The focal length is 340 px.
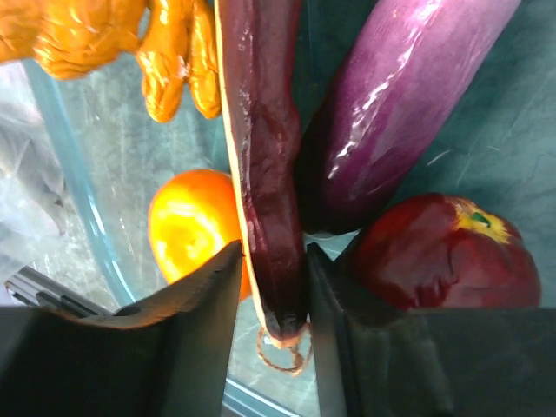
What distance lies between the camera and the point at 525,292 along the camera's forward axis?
0.109m

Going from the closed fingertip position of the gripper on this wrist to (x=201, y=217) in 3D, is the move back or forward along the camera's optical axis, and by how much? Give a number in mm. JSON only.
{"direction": "forward", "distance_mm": 29}

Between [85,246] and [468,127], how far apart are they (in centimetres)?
43.7

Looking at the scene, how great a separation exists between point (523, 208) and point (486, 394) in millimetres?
146

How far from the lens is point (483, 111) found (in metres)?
0.141

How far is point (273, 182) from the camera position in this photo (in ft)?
0.350

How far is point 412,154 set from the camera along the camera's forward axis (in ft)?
0.383

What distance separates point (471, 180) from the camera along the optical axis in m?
0.153

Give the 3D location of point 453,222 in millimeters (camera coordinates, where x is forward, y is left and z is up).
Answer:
(114, -57, -5)

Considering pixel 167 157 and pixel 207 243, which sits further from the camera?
pixel 167 157

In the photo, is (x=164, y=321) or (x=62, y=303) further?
(x=62, y=303)

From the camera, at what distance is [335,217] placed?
0.133m

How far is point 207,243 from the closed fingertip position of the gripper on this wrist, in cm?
4.6

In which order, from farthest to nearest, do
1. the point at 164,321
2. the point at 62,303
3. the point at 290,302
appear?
the point at 62,303 > the point at 290,302 > the point at 164,321

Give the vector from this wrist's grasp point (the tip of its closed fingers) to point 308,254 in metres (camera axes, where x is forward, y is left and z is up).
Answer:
(-0.025, -0.014, 0.001)

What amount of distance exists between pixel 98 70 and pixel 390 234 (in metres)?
0.273

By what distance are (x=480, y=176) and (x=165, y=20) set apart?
16.6cm

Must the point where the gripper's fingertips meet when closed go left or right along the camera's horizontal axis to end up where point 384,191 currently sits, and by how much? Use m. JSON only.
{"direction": "right", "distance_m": 0.043}

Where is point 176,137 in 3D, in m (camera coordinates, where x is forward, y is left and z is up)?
(0.253, 0.080, 0.051)

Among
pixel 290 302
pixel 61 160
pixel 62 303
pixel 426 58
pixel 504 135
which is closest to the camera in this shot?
pixel 426 58

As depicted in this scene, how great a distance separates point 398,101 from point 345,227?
5.3 centimetres

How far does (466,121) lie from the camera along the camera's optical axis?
0.145 meters

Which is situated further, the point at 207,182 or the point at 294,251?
the point at 207,182

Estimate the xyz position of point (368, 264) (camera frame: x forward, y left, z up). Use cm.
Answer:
(12.2, -3.0, -2.1)

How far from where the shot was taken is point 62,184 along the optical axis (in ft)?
1.275

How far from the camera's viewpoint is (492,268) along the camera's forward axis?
0.107 meters

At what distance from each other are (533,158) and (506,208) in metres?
0.024
